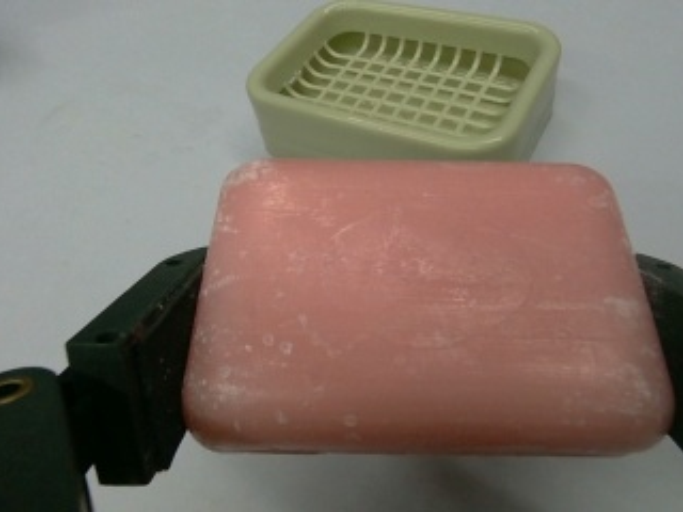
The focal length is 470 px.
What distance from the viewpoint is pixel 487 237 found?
7.7 cm

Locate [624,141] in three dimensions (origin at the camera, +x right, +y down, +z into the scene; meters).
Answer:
(0.119, -0.048, 0.187)

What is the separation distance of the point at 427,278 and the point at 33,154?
26.8 cm

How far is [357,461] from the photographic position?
0.139m

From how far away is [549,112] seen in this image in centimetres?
19.7

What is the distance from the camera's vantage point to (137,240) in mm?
209

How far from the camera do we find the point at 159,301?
0.076 meters

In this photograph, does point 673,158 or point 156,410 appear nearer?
point 156,410

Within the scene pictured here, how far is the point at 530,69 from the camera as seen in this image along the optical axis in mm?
194

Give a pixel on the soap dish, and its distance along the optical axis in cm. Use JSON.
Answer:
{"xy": [413, 80], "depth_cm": 21.1}

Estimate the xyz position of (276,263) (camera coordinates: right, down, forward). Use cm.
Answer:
(-1.0, 0.1, 7.7)

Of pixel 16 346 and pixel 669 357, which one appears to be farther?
pixel 16 346

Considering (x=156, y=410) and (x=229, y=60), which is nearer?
(x=156, y=410)

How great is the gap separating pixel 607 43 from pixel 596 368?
225 millimetres

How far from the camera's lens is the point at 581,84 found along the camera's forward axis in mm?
212

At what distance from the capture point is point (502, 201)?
0.080 m

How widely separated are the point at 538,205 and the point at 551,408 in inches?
1.37

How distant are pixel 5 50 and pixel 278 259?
1.248ft
